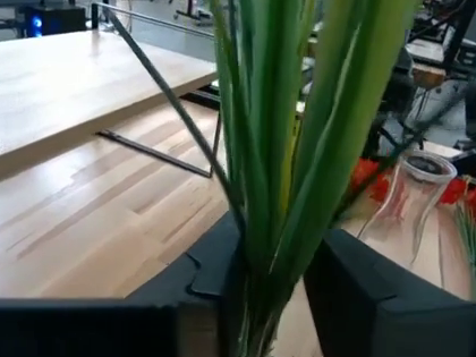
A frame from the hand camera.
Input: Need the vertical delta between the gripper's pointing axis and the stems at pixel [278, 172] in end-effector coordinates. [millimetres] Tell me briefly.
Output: 25mm up in the wrist view.
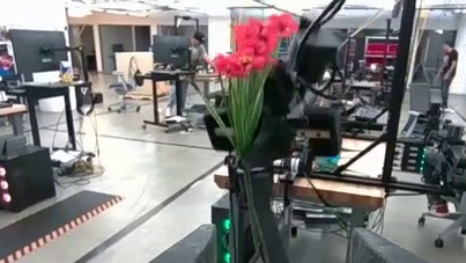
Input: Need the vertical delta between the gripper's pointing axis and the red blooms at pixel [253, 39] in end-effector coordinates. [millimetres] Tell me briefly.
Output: 61mm up in the wrist view.
